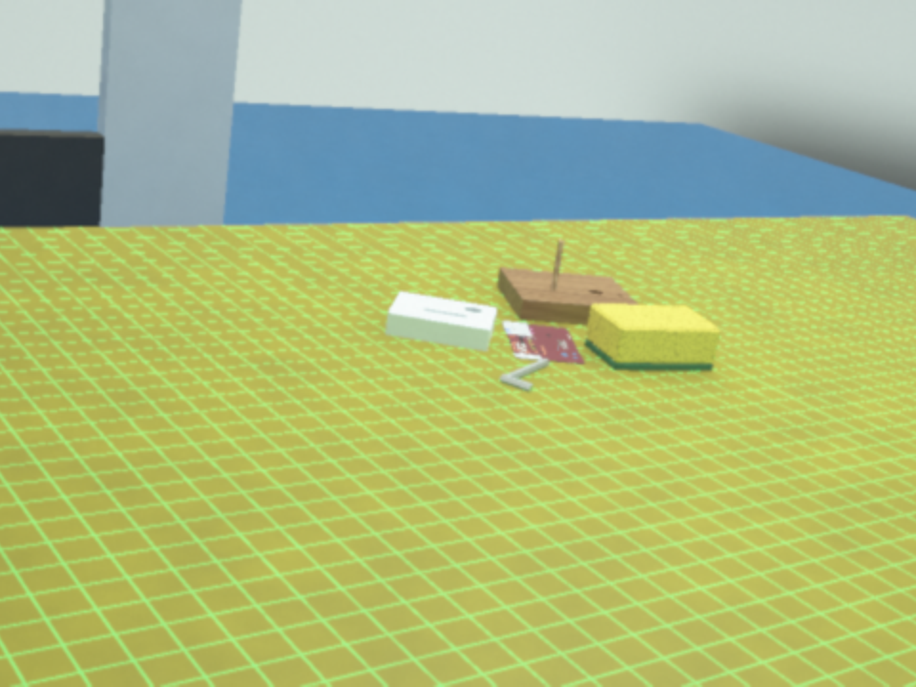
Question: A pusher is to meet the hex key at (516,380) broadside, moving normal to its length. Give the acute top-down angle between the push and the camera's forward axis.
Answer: 57 degrees.

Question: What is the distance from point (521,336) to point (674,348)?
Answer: 0.12 meters.

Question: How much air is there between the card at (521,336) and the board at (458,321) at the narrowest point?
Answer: 0.01 meters.

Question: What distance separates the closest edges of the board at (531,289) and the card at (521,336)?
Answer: 0.01 meters.

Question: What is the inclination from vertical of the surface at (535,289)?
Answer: 90 degrees.

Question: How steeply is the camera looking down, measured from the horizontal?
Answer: 18 degrees.

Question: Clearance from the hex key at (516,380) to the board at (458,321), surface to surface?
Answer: 0.04 meters.

